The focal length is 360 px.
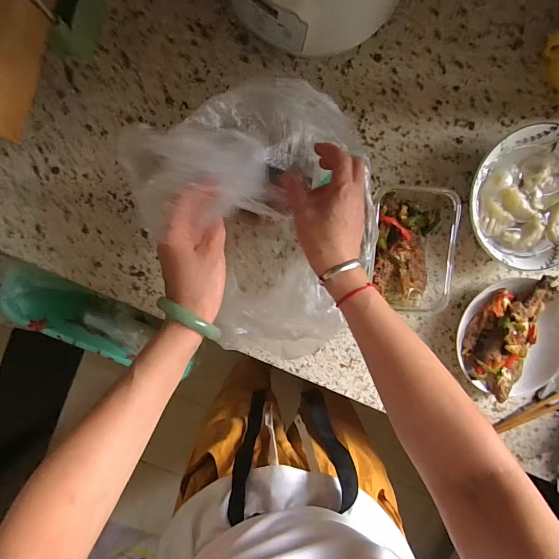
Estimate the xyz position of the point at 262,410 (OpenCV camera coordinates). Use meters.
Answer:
(-0.028, 0.223, 0.581)

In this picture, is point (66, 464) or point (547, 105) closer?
point (66, 464)

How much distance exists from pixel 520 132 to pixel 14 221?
0.644 m

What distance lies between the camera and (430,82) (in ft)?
1.594

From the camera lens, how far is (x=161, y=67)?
18.68 inches

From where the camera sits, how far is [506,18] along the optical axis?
1.573 feet

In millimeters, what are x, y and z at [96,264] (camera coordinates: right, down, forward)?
(-242, -16, 481)

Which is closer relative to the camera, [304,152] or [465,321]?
[304,152]

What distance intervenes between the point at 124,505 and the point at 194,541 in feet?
3.549

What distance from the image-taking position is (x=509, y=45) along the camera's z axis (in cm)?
48.4

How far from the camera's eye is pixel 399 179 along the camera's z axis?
1.614 feet

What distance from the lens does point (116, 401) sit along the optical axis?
29.1 centimetres

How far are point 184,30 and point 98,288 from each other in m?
0.338

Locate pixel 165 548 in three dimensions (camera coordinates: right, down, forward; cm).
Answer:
(-12.8, 30.7, 37.6)

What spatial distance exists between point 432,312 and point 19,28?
547mm

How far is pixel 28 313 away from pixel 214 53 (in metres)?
0.451

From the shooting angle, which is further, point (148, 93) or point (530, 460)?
point (530, 460)

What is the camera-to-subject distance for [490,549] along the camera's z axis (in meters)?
0.224

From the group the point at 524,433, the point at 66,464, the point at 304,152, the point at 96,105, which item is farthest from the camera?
the point at 524,433

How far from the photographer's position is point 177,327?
0.316 m

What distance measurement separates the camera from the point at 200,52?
47.5 centimetres

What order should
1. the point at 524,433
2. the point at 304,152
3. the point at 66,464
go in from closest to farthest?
1. the point at 66,464
2. the point at 304,152
3. the point at 524,433

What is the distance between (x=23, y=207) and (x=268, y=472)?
456 millimetres
